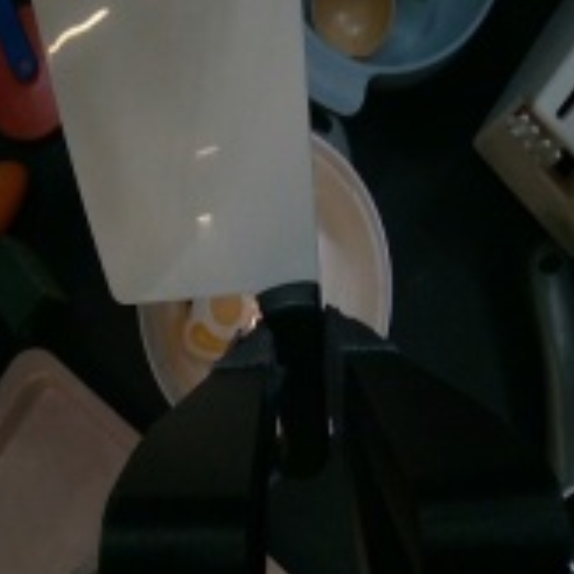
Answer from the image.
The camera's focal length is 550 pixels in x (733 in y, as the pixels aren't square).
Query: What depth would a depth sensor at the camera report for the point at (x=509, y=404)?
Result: 304 millimetres
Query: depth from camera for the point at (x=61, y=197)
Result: 308 millimetres
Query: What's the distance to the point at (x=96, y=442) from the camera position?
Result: 299 millimetres
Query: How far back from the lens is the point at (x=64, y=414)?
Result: 300 millimetres
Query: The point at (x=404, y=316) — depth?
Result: 308 millimetres
